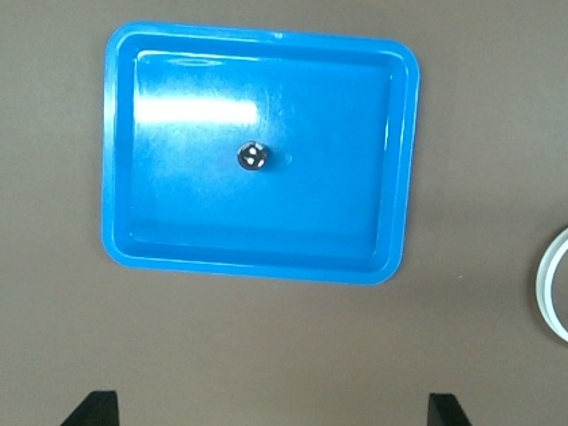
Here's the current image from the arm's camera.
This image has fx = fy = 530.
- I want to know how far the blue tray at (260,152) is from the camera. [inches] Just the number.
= 21.8
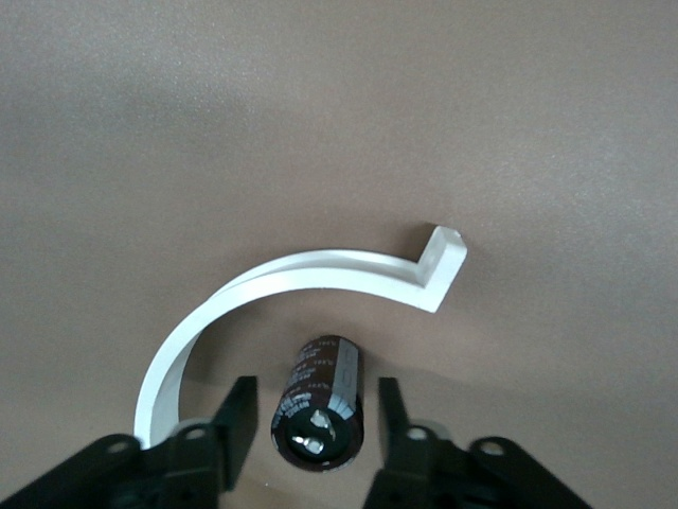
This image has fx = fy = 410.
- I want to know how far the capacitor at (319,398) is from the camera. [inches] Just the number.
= 4.9
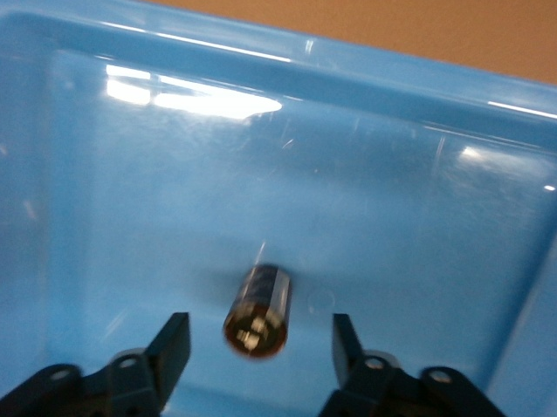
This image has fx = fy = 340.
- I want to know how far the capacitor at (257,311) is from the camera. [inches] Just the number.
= 5.9
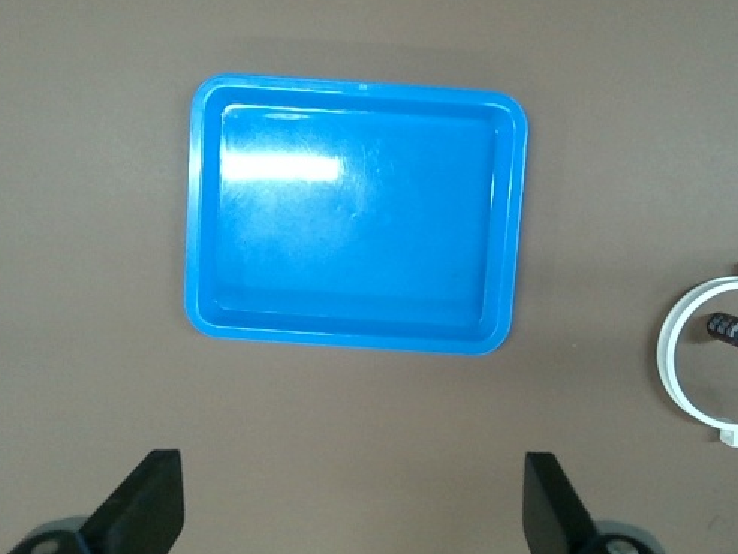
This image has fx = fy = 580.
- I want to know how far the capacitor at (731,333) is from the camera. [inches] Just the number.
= 22.4
